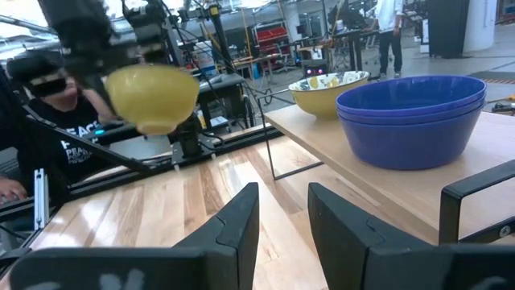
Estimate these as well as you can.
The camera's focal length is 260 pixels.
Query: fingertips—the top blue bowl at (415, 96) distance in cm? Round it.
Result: 24 cm
